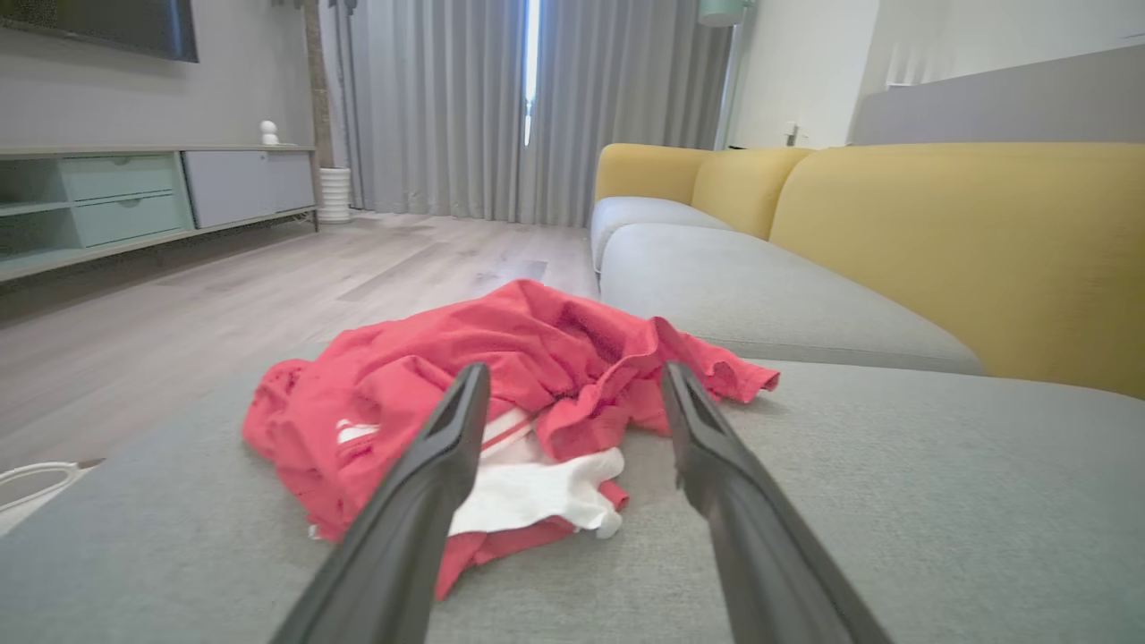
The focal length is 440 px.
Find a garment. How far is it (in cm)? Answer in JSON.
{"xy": [574, 356], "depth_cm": 29.2}
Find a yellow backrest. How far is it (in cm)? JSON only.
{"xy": [988, 231], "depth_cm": 74.3}
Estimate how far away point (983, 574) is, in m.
0.217
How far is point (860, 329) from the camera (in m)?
0.671
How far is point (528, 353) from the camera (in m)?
0.278
